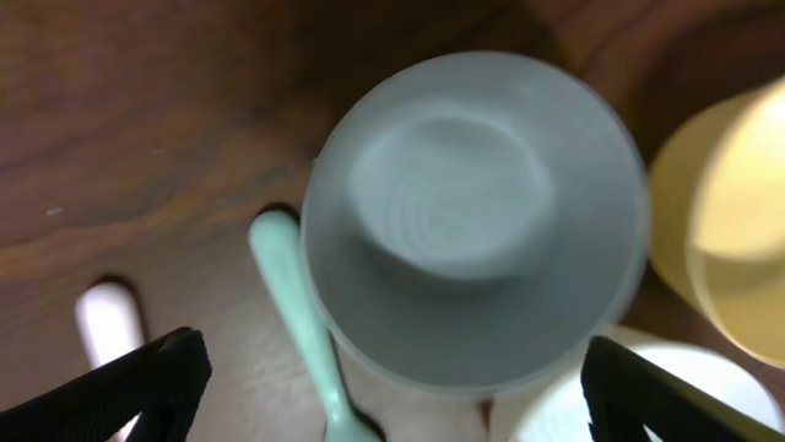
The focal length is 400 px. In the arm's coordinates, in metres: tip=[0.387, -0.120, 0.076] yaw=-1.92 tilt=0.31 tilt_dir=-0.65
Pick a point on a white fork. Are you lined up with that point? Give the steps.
White fork: at (112, 321)
Going straight down, the gripper lands at: (372, 275)
Gap right in the picture ≈ -0.114 m
Gap up in the picture ≈ -0.020 m
Picture right, in the arm's axes = (cos(yaw), sin(yaw)) = (cos(-1.92), sin(-1.92)) = (-0.342, -0.940)
Picture up, in the arm's axes = (-sin(yaw), cos(yaw)) = (0.940, -0.342)
Move = gap right · picture right + gap up · picture up = -0.114 · (-0.342, -0.940) + (-0.020) · (0.940, -0.342) = (0.020, 0.114) m
New position = tip + move = (0.387, -0.120) + (0.020, 0.114) = (0.407, -0.006) m
Length of the move = √(0.020² + 0.114²) = 0.116 m
Lined up (within 0.02 m)? 0.116 ≥ 0.02, so no
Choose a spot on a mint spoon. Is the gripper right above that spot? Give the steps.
Mint spoon: at (308, 321)
Going straight down, the gripper lands at: (372, 275)
Gap right in the picture ≈ -0.029 m
Gap up in the picture ≈ -0.022 m
Picture right, in the arm's axes = (cos(yaw), sin(yaw)) = (cos(-1.92), sin(-1.92)) = (-0.342, -0.940)
Picture up, in the arm's axes = (-sin(yaw), cos(yaw)) = (0.940, -0.342)
Move = gap right · picture right + gap up · picture up = -0.029 · (-0.342, -0.940) + (-0.022) · (0.940, -0.342) = (-0.011, 0.035) m
New position = tip + move = (0.387, -0.120) + (-0.011, 0.035) = (0.376, -0.085) m
Length of the move = √((-0.011)² + 0.035²) = 0.037 m
Lined up (within 0.02 m)? 0.037 ≥ 0.02, so no
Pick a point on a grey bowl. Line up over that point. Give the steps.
Grey bowl: at (472, 221)
Going straight down, the gripper lands at: (372, 275)
Gap right in the picture ≈ 0.045 m
Gap up in the picture ≈ 0.023 m
Picture right, in the arm's axes = (cos(yaw), sin(yaw)) = (cos(-1.92), sin(-1.92)) = (-0.342, -0.940)
Picture up, in the arm's axes = (-sin(yaw), cos(yaw)) = (0.940, -0.342)
Move = gap right · picture right + gap up · picture up = 0.045 · (-0.342, -0.940) + 0.023 · (0.940, -0.342) = (0.006, -0.050) m
New position = tip + move = (0.387, -0.120) + (0.006, -0.050) = (0.393, -0.170) m
Length of the move = √(0.006² + (-0.050)²) = 0.050 m
Lined up already (within 0.02 m)? 0.050 ≥ 0.02, so no
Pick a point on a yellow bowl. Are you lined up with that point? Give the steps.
Yellow bowl: at (724, 221)
Going straight down, the gripper lands at: (372, 275)
Gap right in the picture ≈ 0.169 m
Gap up in the picture ≈ 0.022 m
Picture right, in the arm's axes = (cos(yaw), sin(yaw)) = (cos(-1.92), sin(-1.92)) = (-0.342, -0.940)
Picture up, in the arm's axes = (-sin(yaw), cos(yaw)) = (0.940, -0.342)
Move = gap right · picture right + gap up · picture up = 0.169 · (-0.342, -0.940) + 0.022 · (0.940, -0.342) = (-0.037, -0.166) m
New position = tip + move = (0.387, -0.120) + (-0.037, -0.166) = (0.350, -0.286) m
Length of the move = √((-0.037)² + (-0.166)²) = 0.170 m
Lined up (within 0.02 m)? 0.170 ≥ 0.02, so no
